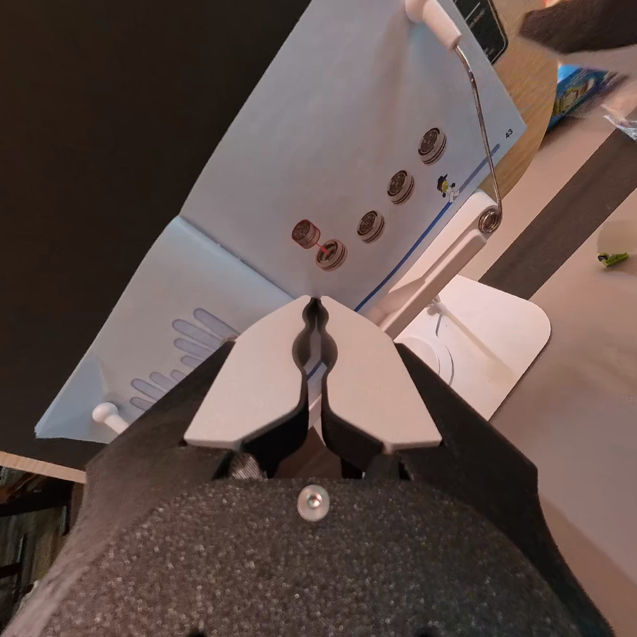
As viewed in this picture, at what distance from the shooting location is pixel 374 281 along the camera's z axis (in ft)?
0.46

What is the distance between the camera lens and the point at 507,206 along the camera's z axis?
0.29 metres

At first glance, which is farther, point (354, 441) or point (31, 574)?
point (31, 574)

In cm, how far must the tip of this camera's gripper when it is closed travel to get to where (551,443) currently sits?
23.1

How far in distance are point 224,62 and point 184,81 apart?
0.052 feet

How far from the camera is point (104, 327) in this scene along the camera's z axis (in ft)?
0.40

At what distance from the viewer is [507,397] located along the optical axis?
0.24 meters

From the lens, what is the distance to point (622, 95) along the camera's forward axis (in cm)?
24.3

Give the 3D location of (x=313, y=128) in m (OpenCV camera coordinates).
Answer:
(-0.002, -0.077, 0.109)

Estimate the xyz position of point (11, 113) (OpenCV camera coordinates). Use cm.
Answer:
(-10.3, -6.9, 9.0)

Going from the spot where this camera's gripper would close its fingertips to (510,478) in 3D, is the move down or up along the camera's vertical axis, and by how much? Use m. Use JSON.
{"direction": "down", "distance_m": 0.043}

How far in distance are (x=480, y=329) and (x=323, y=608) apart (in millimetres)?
282

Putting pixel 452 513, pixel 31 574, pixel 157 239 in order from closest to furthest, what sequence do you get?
pixel 452 513 < pixel 157 239 < pixel 31 574

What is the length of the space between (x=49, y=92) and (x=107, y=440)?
159mm

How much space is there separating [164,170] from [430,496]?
0.13 m

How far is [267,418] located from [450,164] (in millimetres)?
137

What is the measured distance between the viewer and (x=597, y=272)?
23.0 cm

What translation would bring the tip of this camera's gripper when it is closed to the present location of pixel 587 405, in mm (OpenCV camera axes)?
(213, 78, 67)

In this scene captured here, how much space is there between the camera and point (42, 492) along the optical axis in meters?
2.35

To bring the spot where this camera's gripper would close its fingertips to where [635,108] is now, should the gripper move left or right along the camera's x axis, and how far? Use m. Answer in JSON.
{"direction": "right", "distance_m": 0.281}

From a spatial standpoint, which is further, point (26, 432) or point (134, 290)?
point (26, 432)

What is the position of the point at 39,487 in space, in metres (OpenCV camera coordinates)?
(-2.458, 1.490, 2.356)

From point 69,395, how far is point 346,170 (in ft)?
0.56

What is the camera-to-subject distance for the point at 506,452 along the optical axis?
0.06 m

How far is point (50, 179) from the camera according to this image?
0.323ft

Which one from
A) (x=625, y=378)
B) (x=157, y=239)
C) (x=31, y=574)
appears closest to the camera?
(x=157, y=239)

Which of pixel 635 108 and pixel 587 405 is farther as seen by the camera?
pixel 635 108
